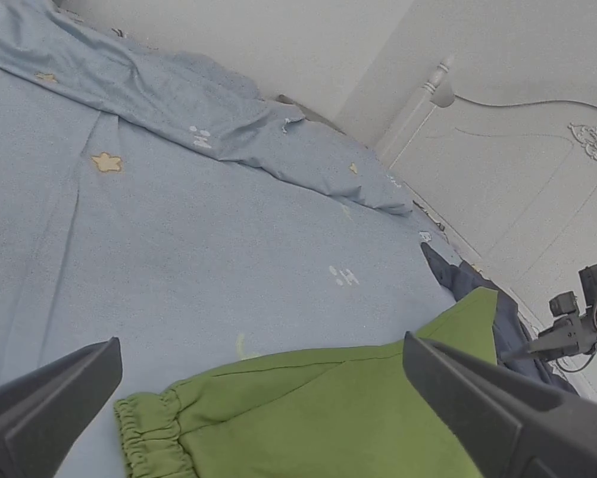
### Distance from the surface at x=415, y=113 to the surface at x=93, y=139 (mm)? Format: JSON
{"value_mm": 1273}

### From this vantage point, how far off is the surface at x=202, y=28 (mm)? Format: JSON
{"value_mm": 1137}

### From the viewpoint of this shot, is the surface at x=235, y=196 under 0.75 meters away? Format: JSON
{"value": true}

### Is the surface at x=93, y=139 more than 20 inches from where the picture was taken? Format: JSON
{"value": false}

